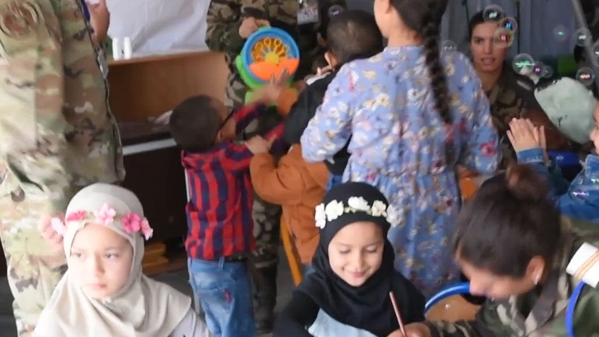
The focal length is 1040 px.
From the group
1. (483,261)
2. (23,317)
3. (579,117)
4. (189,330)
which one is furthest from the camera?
(579,117)

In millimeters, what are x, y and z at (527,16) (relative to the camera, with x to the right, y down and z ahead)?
(2011, -1342, 9087)

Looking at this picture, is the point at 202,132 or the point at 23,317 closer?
the point at 23,317

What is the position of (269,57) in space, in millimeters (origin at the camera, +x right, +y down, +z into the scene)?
(-150, -549, 5166)

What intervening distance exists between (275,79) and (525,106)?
1221 millimetres

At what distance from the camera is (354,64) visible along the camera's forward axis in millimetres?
3171

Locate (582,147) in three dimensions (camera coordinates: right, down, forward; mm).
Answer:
(1308, -98, 4766)

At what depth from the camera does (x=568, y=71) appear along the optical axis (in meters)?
9.00

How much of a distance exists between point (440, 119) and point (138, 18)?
3490 mm

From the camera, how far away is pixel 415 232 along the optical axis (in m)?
3.19

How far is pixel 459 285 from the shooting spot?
2.73 m

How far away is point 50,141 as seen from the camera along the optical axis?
2838mm

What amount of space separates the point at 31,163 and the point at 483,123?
1.38 meters

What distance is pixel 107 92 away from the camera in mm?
3123

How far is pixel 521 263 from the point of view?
210 cm

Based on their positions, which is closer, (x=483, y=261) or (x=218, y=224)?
(x=483, y=261)

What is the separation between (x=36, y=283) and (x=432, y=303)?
1.17 meters

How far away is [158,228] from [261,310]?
29.1 inches

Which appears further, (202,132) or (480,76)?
(480,76)

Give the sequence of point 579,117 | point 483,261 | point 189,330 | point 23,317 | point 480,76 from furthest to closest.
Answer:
point 480,76 → point 579,117 → point 23,317 → point 189,330 → point 483,261

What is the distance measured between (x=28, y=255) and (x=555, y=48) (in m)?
7.17

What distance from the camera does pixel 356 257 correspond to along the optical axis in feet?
8.86

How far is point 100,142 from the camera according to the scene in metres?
3.07
